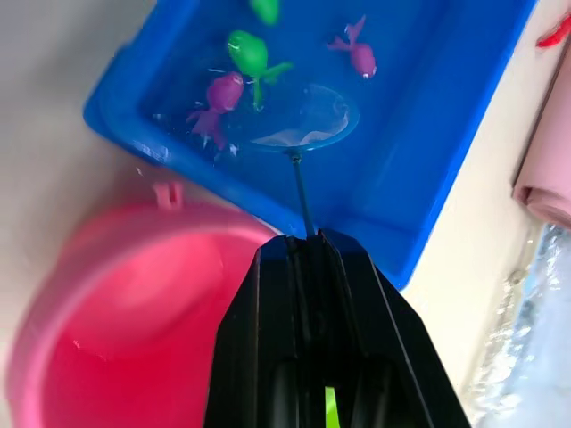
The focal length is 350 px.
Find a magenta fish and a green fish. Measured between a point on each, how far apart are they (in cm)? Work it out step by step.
Magenta fish: at (224, 92), depth ≈ 18.1 cm
Green fish: at (251, 54), depth ≈ 18.0 cm
Difference in the image plane ≈ 2.4 cm
Depth difference = 18.1 - 18.0 = 0.1 cm
Total distance = √(difference in the image plane² + depth difference²) = √(2.4² + 0.1²) = 2.4 cm
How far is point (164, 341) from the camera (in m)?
0.196
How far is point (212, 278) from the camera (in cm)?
20.3
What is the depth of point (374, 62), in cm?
23.4
